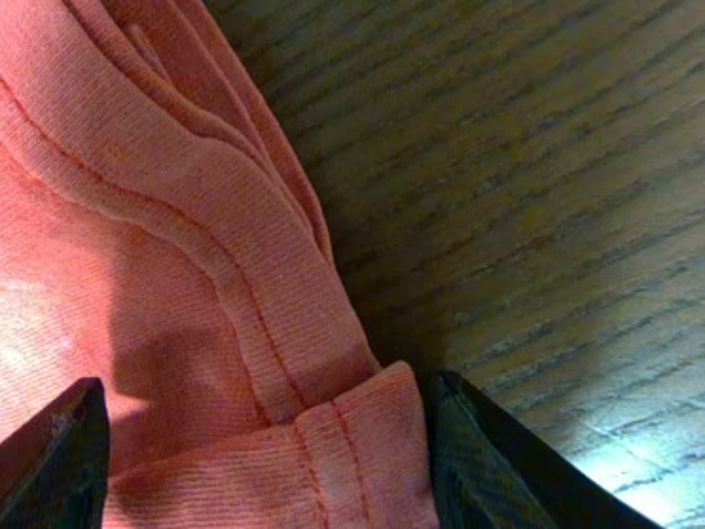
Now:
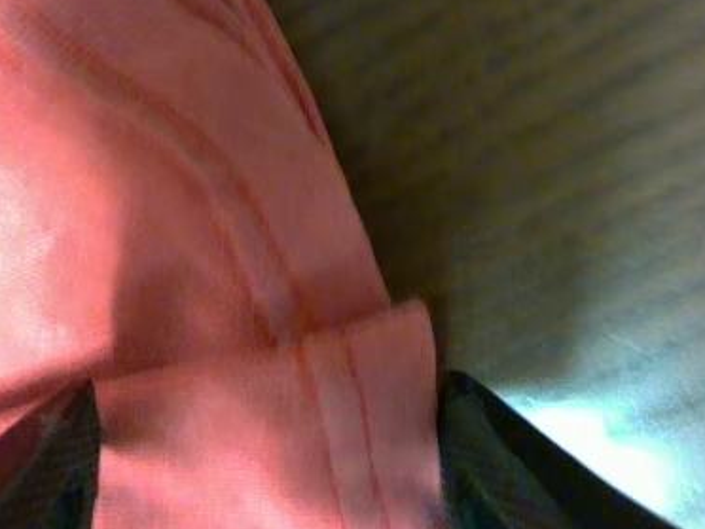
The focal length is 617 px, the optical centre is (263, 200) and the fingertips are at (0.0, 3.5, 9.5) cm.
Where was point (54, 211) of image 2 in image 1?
[70, 317]
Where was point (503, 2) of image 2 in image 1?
[504, 122]
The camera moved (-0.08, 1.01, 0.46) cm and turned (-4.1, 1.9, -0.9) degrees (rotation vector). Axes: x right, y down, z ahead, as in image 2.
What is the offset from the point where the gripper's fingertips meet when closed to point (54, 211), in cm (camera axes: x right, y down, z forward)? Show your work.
Same point in image 1: (70, 317)
Lens distortion: small
Without the rotation = (70, 317) rotated by (4.1, -1.9, 0.9) degrees = (48, 270)
Shift in y = 270 − 211 = 59 px
Pixels from centre = 270 − 200 = 70 px
Depth = (focal length × move down − pixels from centre × move ahead) / shift = (617 × 1.01 − 70 × 0.46) / 59 = (623.17 − 32.2) / 59 = 590.97 / 59 = 10.0 cm
Right of the camera = (x − centre x) × depth / focal length = (54 − 263) × 10.0 / 617 = -3.4 cm
Down from the camera = (y − centre y) × depth / focal length = (211 − 200) × 10.0 / 617 = 0.2 cm
Offset = (right, down, depth) − fingertips = (-3.4, 0.2, 10.0) − (0.0, 3.5, 9.5) = (-3.4, -3.3, 0.5) cm
Between the fingers? no
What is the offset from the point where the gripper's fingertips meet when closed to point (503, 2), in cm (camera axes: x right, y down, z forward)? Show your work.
Same point in image 1: (504, 122)
Lens distortion: small
Without the rotation = (504, 122) rotated by (4.1, -1.9, 0.9) degrees = (485, 82)
Shift in y = 82 − 2 = 80 px
Pixels from centre = 82 − 200 = -118 px
Depth = (focal length × move down − pixels from centre × move ahead) / shift = (617 × 1.01 − (-118) × 0.46) / 80 = (623.17 − (-54.28)) / 80 = 677.45 / 80 = 8.5 cm
Right of the camera = (x − centre x) × depth / focal length = (503 − 263) × 8.5 / 617 = 3.3 cm
Down from the camera = (y − centre y) × depth / focal length = (2 − 200) × 8.5 / 617 = -2.7 cm
Offset = (right, down, depth) − fingertips = (3.3, -2.7, 8.5) − (0.0, 3.5, 9.5) = (3.3, -6.2, -1.0) cm
Between the fingers? no
